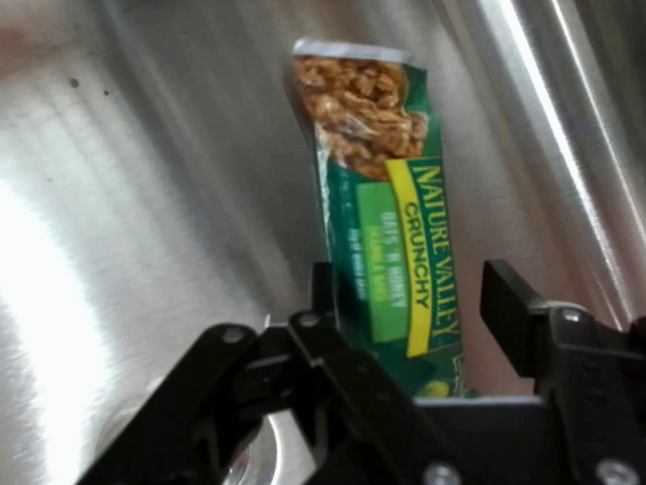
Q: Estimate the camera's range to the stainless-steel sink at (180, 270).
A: Approximately 0.177 meters.
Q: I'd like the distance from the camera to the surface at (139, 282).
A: Approximately 0.175 meters.
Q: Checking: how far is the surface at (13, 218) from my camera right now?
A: Approximately 0.167 meters.
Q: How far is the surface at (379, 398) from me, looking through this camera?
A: Approximately 0.085 meters.
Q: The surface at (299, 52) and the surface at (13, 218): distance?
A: Approximately 0.112 meters.
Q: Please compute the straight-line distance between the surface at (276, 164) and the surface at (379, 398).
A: Approximately 0.111 meters.
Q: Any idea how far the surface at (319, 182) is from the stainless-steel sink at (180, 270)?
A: Approximately 0.060 meters.
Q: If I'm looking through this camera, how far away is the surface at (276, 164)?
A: Approximately 0.177 meters.
